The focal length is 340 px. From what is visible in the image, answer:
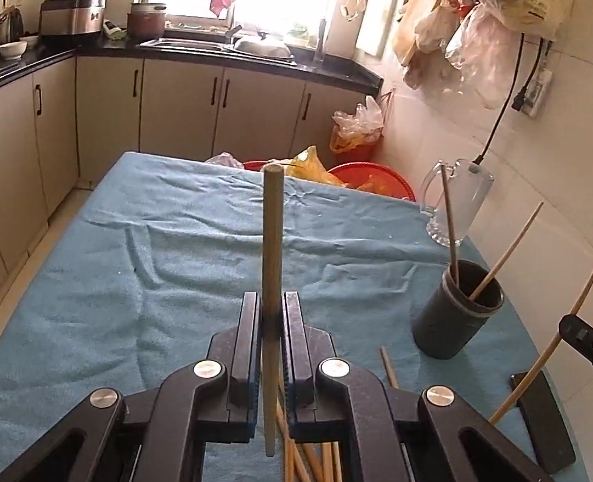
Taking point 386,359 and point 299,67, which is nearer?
point 386,359

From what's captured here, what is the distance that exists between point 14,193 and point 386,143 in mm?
1502

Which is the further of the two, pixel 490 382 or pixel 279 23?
pixel 279 23

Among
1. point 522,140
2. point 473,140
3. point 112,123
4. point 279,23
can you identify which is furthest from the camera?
point 279,23

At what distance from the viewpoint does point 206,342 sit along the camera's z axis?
12.70 inches

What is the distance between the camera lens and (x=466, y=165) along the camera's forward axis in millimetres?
566

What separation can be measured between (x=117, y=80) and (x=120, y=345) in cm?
141.9

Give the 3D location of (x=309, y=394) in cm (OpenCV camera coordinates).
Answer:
(0.3, 3.5, 7.2)

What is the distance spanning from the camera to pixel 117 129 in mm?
1394

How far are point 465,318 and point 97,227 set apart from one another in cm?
46.8

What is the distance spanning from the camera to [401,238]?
22.67 inches

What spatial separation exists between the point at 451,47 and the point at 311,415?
851 millimetres

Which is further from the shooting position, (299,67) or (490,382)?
(299,67)

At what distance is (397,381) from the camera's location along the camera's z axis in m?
0.340

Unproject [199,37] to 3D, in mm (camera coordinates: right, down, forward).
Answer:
(-535, -1149, 1606)

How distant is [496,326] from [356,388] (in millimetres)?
493

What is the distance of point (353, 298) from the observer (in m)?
0.429

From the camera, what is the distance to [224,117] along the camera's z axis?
1434 mm

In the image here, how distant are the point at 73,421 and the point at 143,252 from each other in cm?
37.1

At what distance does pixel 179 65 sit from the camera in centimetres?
125.9

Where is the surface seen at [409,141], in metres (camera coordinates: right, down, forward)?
(0.416, -0.352, 1.143)

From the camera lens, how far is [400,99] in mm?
1209

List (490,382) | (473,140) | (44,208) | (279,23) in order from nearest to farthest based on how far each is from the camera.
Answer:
(490,382)
(473,140)
(44,208)
(279,23)
